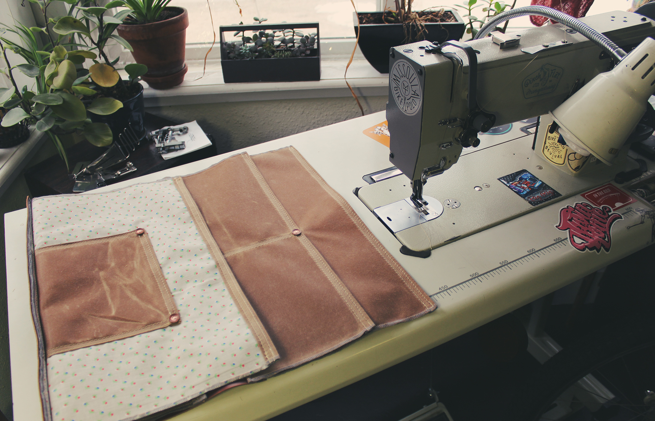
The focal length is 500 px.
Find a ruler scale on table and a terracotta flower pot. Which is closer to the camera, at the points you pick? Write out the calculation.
Ruler scale on table: at (508, 265), depth ≈ 68.7 cm
Terracotta flower pot: at (159, 48), depth ≈ 114.9 cm
Compare the depths: 68.7 < 114.9
Closer to the camera: ruler scale on table
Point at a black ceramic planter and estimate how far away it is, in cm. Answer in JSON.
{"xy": [396, 37], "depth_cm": 113.8}
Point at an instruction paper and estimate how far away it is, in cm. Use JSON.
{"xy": [189, 140], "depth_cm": 109.4}
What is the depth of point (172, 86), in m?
1.246
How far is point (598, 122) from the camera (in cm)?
61.4
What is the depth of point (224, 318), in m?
0.620
